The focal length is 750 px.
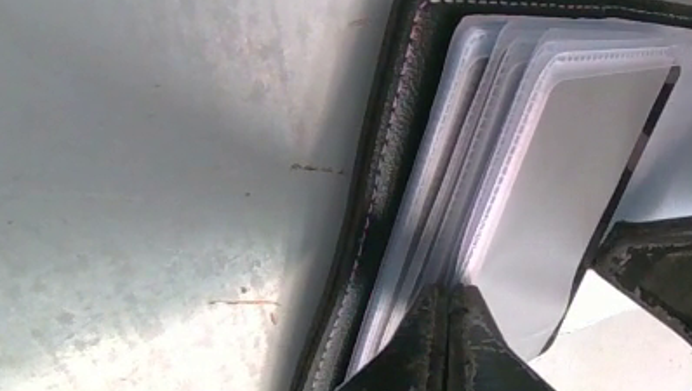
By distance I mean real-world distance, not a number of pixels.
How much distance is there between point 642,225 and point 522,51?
0.267 ft

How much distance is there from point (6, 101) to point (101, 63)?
0.039ft

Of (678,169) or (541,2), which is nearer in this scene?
(541,2)

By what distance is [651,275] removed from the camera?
0.184m

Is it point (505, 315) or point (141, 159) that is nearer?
point (141, 159)

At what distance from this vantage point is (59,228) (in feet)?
0.361

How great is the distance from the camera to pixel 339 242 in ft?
0.466

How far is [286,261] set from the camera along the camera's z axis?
14.0cm

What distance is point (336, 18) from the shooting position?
0.384ft

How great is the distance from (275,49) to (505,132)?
44 millimetres

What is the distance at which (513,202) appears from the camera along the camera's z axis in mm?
142

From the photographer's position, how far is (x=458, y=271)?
14.4 cm

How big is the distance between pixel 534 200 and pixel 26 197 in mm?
91

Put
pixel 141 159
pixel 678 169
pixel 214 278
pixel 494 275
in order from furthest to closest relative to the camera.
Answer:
pixel 678 169, pixel 494 275, pixel 214 278, pixel 141 159

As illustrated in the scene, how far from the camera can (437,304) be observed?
0.129 m

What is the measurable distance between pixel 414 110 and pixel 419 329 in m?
0.038

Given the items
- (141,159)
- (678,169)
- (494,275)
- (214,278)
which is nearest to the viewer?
(141,159)

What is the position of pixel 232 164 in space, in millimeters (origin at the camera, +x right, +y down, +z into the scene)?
(-17, -5, 121)

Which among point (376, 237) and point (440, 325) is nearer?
point (440, 325)

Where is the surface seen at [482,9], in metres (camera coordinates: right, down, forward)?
(0.024, -0.032, 0.127)

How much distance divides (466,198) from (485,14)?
0.109 ft

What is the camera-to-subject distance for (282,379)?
0.524 ft

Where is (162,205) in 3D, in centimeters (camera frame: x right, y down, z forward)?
(-2.7, 0.2, 11.8)
